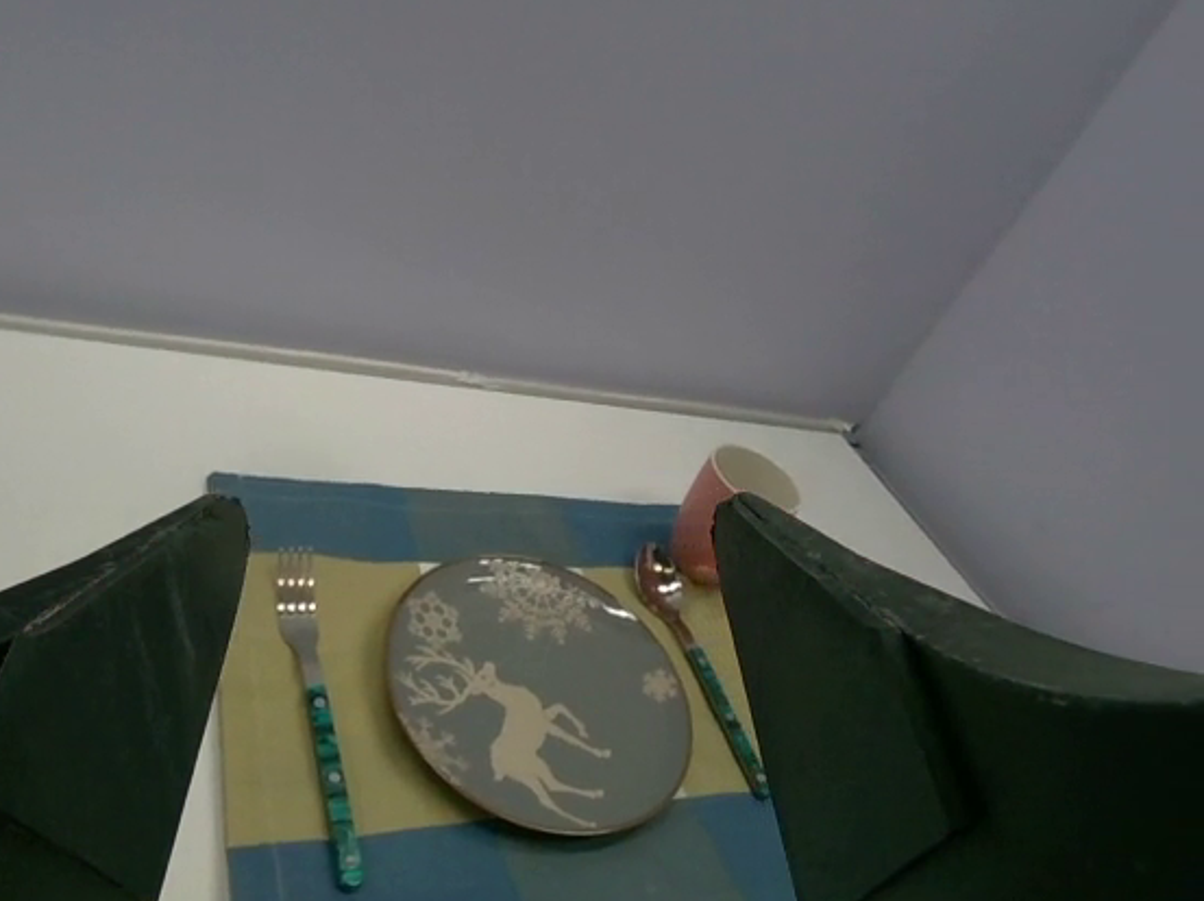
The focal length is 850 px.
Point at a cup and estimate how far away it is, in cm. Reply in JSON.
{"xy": [732, 471], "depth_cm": 69.8}
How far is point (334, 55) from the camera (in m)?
0.630
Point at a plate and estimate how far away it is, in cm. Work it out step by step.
Position in the image: (538, 695)
Opposite edges: (392, 622), (684, 768)
Apparent size = √((684 - 392)² + (768 - 622)²) = 326 px
True size ≈ 20.8 cm
Depth = focal length · true size / apparent size = 850 · 20.8 / 326 = 54.2 cm
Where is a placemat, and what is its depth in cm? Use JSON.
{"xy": [443, 862], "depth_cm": 44.5}
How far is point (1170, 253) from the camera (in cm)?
79.3
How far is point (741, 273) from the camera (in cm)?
87.5
